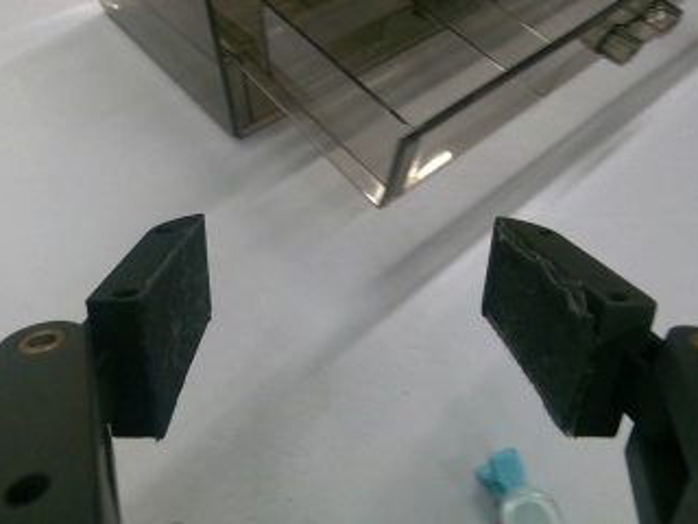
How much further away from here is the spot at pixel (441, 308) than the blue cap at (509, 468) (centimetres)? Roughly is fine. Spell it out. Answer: Four centimetres.
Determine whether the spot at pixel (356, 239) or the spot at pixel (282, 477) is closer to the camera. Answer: The spot at pixel (282, 477).
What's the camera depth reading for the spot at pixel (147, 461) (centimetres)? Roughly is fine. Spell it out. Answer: Thirteen centimetres.
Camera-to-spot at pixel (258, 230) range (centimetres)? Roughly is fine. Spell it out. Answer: Seventeen centimetres.
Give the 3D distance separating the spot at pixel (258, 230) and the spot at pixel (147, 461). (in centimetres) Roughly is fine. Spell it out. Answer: Eight centimetres.
